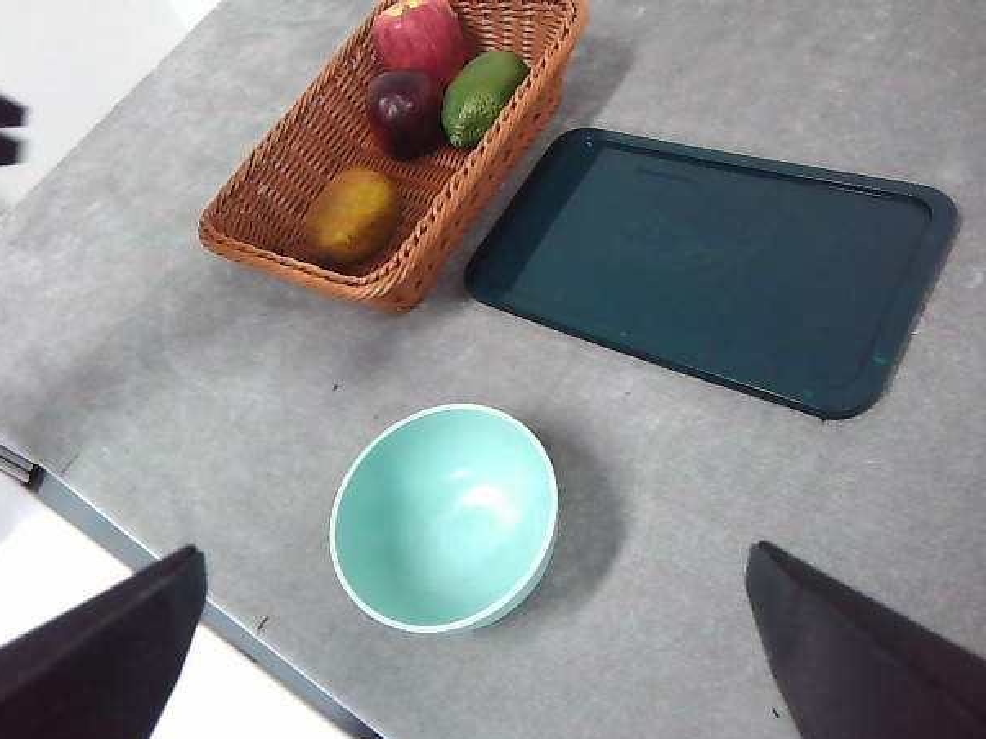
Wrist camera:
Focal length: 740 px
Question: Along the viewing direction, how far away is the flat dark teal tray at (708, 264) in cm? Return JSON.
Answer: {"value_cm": 45.4}

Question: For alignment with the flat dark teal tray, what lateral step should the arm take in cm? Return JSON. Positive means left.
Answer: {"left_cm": -14.3}

